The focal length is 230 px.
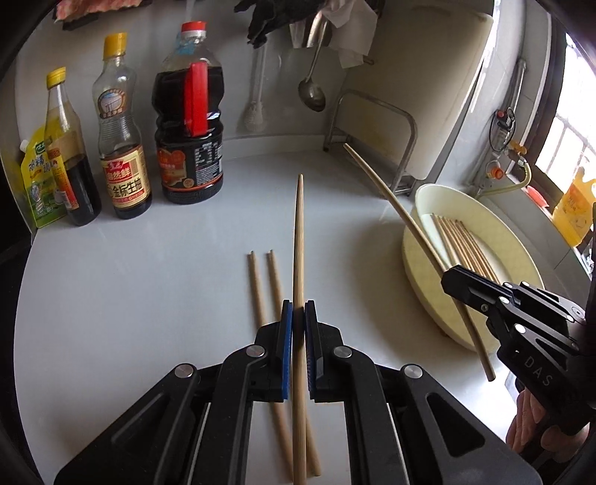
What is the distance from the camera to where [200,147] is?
25.4cm

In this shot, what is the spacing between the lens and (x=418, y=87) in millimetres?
286

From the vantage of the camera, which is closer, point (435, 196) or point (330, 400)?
point (330, 400)

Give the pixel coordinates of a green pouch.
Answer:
(35, 179)

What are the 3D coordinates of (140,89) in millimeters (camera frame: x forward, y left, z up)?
(235, 255, 259)

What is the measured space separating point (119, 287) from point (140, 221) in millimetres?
113

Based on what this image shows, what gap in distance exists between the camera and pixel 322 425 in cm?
14.9

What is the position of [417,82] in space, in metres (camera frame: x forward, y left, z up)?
(0.283, -0.213, 0.296)

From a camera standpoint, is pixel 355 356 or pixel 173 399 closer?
pixel 173 399

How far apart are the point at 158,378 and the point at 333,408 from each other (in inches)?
6.11

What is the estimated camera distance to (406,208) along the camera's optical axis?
402 mm

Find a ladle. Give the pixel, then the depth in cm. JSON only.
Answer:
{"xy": [312, 93], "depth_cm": 34.8}

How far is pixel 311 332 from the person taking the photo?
9.1cm

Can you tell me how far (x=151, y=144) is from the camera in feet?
1.024

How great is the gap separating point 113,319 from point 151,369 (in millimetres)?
72

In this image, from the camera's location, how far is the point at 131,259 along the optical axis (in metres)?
0.224

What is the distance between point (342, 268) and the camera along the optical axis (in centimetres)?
27.3

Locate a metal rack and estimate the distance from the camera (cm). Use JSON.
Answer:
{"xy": [409, 150], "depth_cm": 33.0}

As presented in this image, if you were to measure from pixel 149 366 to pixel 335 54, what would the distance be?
0.588 meters

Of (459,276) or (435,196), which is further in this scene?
(435,196)
